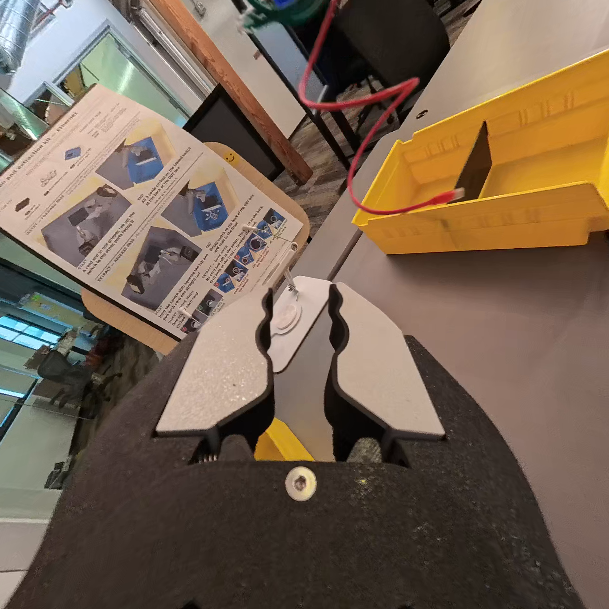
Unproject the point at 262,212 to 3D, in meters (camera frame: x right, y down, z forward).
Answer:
(-0.074, -0.162, 0.448)

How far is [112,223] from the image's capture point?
38.5 centimetres

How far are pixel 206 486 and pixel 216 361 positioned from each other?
37 millimetres

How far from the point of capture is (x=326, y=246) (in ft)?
2.14

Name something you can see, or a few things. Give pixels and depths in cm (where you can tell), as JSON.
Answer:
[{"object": "thin red cord", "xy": [359, 154]}, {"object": "instruction board", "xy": [132, 211], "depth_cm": 39.1}, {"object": "yellow bin", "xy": [494, 230], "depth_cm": 32.8}]

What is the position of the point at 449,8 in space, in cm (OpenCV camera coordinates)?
(172.7, -352.7, 304.7)

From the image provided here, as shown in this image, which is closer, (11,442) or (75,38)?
(75,38)

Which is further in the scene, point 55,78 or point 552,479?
point 55,78

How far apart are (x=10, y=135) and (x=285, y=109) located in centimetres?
434.6

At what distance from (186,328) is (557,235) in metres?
0.51

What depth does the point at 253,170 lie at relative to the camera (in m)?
0.45

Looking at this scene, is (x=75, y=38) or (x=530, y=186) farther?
(x=75, y=38)

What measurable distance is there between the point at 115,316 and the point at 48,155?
0.28 metres

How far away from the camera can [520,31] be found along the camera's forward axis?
645 millimetres

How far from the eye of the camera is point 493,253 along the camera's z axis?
0.36 m

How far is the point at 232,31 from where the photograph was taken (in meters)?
4.00

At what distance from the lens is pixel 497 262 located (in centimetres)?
34.9

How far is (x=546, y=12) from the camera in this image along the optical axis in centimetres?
62.1
